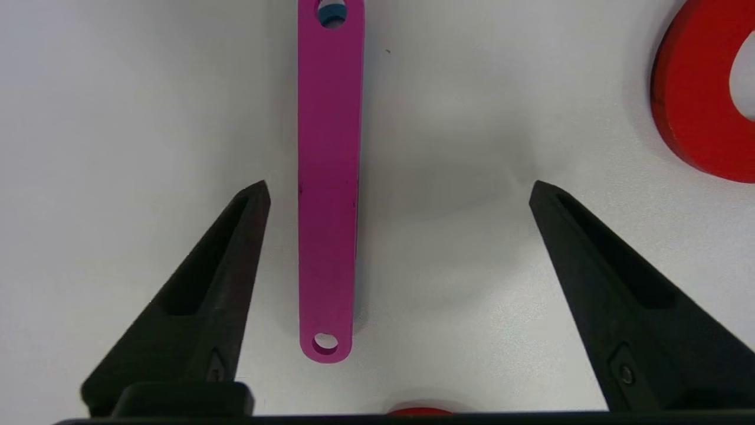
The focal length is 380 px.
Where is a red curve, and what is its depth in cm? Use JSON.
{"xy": [702, 100], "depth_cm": 11.6}
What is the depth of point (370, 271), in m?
0.148
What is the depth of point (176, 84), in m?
0.136
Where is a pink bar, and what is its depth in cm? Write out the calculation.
Position in the image: (328, 177)
Endpoints: (298, 181), (358, 181)
Span in the image = 358 - 298 = 60 px
True span: about 2.0 cm
Distance = focal length * true span / span in the image = 380 * 2.0 / 60 = 12.7 cm
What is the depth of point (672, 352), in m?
0.067
